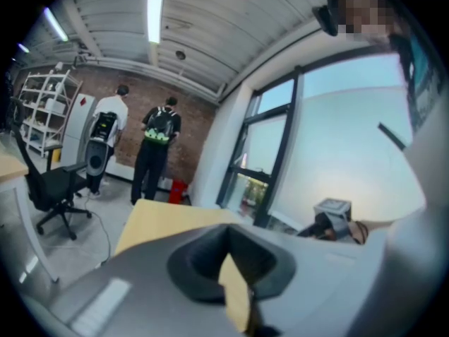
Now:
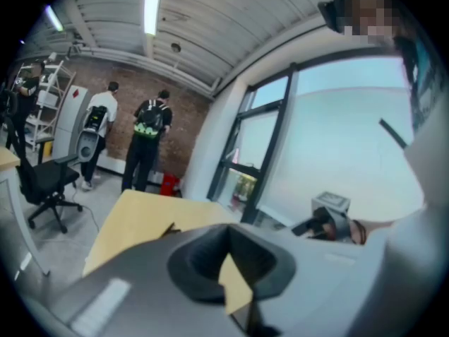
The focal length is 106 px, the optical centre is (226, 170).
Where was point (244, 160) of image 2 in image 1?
[253, 165]
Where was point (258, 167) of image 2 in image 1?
[268, 172]
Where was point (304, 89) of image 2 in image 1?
[310, 92]
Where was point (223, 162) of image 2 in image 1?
[231, 167]
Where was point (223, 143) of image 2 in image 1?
[231, 148]
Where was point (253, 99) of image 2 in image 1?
[259, 103]
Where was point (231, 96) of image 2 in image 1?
[237, 101]
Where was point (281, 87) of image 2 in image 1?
[287, 91]
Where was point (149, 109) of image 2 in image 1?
[158, 115]
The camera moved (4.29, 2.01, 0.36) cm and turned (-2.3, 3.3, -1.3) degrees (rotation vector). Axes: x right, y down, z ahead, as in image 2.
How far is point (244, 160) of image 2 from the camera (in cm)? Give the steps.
Same point in image 1: (253, 165)
Lens distortion: small
Without the rotation = (253, 165) rotated by (2.3, -3.3, 1.3) degrees = (247, 161)
Disparity in x = 247 - 244 = 3 px, too small to triangulate
Depth ~ 149.5 cm
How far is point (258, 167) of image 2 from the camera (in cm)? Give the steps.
Same point in image 1: (268, 172)
Lens distortion: small
Without the rotation = (268, 172) rotated by (2.3, -3.3, 1.3) degrees = (261, 169)
Disparity in x = 261 - 258 = 3 px, too small to triangulate
Depth ~ 124.6 cm
